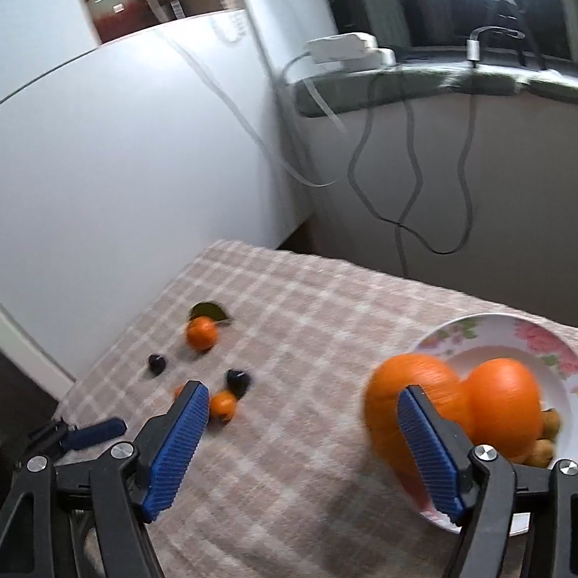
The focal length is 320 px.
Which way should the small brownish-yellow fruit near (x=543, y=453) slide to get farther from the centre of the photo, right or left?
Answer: right
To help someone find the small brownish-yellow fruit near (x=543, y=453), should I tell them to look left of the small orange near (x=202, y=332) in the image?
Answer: no
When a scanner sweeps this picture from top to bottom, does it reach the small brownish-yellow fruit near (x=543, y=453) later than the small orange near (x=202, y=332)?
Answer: yes
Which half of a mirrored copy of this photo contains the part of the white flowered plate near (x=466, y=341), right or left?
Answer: left
